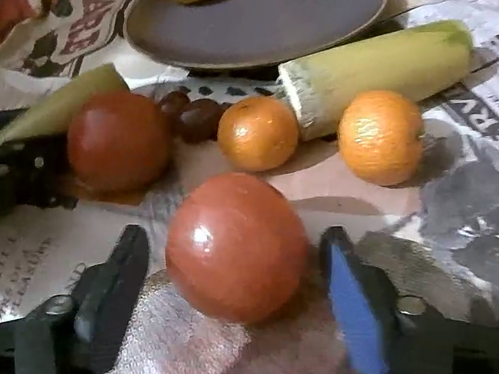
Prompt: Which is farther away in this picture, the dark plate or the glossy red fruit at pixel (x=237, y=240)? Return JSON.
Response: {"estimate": "dark plate"}

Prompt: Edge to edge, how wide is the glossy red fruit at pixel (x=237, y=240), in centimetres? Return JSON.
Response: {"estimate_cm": 3.9}

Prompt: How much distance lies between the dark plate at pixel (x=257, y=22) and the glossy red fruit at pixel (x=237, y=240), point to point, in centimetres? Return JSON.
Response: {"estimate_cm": 19.3}

